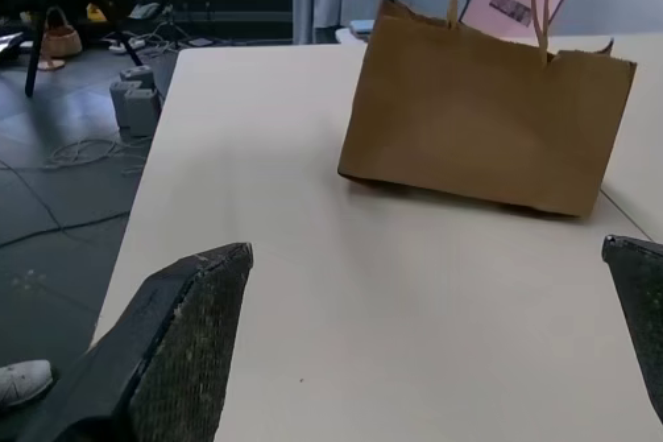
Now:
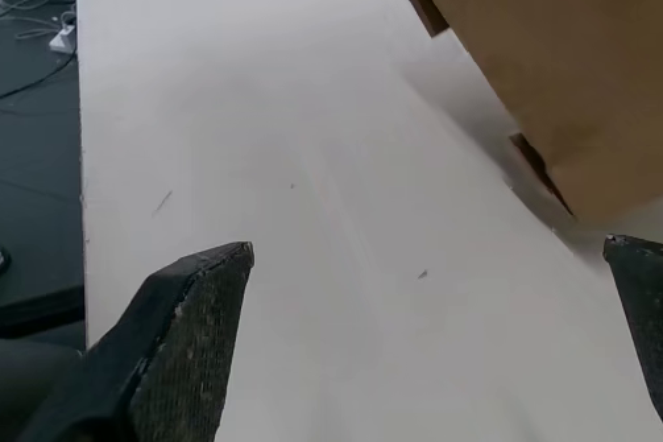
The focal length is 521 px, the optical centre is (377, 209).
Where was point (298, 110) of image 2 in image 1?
[323, 291]
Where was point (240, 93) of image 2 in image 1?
[269, 266]
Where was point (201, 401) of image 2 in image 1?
on the gripper
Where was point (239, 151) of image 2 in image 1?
[251, 332]
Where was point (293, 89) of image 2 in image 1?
[323, 267]
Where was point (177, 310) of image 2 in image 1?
on the gripper
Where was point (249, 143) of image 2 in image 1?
[264, 324]
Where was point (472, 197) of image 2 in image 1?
[499, 419]
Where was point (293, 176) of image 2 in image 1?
[301, 368]
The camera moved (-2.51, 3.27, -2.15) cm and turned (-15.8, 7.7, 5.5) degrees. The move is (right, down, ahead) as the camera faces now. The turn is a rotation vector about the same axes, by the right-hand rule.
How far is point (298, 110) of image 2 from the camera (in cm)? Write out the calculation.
Match in image 1: (323, 291)
Lens distortion: small
Without the rotation = (323, 291) rotated by (15.8, -7.7, -5.5) degrees = (252, 155)
Shift in x = 252 - 298 = -46 px
Pixels from centre = 252 - 377 = -125 px
Depth = (focal length · move right - pixels from centre · move ahead) / shift = (521 · (-2.51) - (-125) · (-2.15)) / (-46) = (-1307.71 - 268.75) / (-46) = -1576.46 / (-46) = 34.3 cm
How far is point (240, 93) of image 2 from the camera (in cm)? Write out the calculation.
Match in image 1: (269, 266)
Lens distortion: small
Without the rotation = (269, 266) rotated by (15.8, -7.7, -5.5) degrees = (192, 135)
Shift in x = 192 - 240 = -48 px
Pixels from centre = 192 - 377 = -185 px
Depth = (focal length · move right - pixels from centre · move ahead) / shift = (521 · (-2.51) - (-185) · (-2.15)) / (-48) = (-1307.71 - 397.75) / (-48) = -1705.46 / (-48) = 35.5 cm
